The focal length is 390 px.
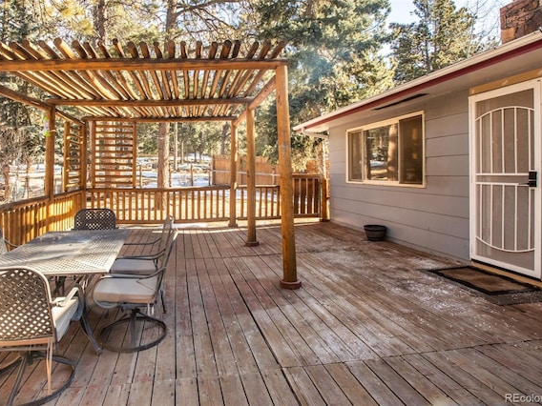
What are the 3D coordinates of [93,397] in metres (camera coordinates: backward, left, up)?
(-1.94, 0.89, -0.98)

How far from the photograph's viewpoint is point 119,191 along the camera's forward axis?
25.7 feet

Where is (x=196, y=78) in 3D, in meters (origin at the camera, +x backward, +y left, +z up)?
(-4.38, 0.85, 1.41)

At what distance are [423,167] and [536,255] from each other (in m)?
2.03

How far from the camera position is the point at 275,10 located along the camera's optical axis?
32.8 feet

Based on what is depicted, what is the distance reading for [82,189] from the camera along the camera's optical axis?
7486 mm

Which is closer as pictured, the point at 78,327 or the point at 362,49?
the point at 78,327

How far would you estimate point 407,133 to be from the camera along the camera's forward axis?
232 inches

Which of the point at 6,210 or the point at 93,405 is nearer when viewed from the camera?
the point at 93,405

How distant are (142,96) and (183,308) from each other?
145 inches

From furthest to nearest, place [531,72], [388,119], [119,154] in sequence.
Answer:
[119,154]
[388,119]
[531,72]

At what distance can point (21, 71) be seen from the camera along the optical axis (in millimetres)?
3619

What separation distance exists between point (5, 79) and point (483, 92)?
11327 mm

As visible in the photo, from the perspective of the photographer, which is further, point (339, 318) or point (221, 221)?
point (221, 221)

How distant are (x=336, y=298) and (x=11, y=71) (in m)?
3.63

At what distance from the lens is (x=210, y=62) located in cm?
360

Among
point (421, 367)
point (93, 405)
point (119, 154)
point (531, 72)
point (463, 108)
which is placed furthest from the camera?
point (119, 154)

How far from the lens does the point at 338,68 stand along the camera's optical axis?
10.8m

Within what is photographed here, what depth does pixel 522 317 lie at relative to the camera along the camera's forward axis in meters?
3.03

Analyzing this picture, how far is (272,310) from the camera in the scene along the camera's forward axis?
10.6 feet

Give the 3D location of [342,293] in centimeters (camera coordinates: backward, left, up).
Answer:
(-369, -67, -85)

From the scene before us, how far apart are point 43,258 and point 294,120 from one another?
9733mm

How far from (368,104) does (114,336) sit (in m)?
4.67
